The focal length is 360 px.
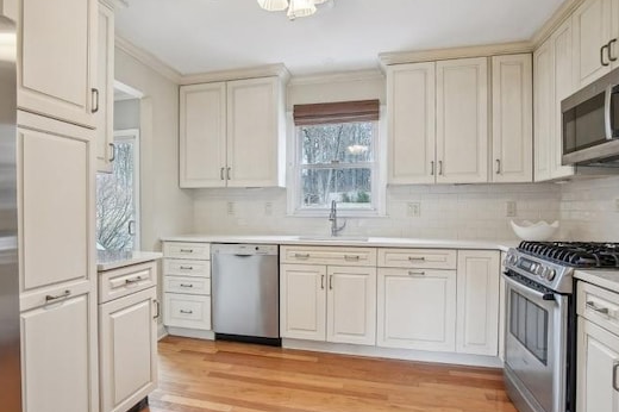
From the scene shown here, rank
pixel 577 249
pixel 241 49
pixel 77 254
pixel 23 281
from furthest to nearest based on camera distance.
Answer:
pixel 241 49 → pixel 577 249 → pixel 77 254 → pixel 23 281

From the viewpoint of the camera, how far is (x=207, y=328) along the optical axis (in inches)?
127

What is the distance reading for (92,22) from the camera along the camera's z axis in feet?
5.47

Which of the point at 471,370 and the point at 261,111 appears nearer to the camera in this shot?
the point at 471,370

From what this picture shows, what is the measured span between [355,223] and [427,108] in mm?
1223

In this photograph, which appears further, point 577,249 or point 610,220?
point 610,220

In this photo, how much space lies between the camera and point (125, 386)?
6.21ft

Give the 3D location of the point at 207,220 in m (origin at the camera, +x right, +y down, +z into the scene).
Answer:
(-1.12, 0.16, 3.90)

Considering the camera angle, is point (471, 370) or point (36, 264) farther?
point (471, 370)

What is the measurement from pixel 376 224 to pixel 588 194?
1.61 meters

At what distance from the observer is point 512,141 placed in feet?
10.1

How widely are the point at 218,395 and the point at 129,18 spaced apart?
262 centimetres

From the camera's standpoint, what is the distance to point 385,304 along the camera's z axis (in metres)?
2.95

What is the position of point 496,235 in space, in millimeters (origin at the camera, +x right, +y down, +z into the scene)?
(1642, 257, 3339)

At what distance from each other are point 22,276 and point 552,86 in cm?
331

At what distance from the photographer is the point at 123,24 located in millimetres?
2554

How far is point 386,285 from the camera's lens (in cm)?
295

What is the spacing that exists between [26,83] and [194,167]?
227cm

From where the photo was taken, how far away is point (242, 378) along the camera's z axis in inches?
101

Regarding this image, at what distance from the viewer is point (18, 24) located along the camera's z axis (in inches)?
51.0

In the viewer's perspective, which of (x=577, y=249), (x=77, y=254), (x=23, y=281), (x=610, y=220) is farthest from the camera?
(x=610, y=220)

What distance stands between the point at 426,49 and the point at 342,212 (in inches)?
63.3

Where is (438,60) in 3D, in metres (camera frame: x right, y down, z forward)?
(1.07, -1.22, 3.13)
